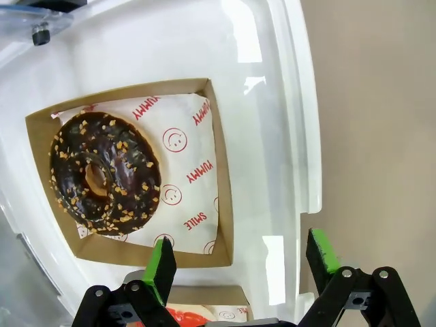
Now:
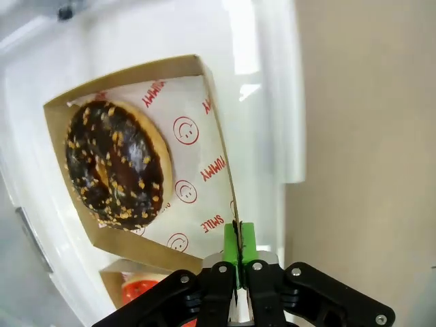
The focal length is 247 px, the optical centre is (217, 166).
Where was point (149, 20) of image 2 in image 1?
[139, 37]
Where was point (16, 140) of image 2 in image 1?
[9, 166]
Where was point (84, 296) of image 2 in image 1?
hidden
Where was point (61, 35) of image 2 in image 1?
[43, 57]
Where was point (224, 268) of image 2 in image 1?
on the gripper
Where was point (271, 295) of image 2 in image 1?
on the gripper
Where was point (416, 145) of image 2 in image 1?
out of view
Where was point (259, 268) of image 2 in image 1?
on the gripper
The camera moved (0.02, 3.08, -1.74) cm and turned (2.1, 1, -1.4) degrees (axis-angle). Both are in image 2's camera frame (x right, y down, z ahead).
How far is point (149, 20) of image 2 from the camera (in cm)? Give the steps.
Same point in image 1: (139, 37)
Lens distortion: too large to triangulate
Depth by eye ≈ 16.2 cm
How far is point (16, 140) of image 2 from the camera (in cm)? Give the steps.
Same point in image 1: (9, 166)
Lens distortion: too large to triangulate
Depth by eye ≈ 21.0 cm
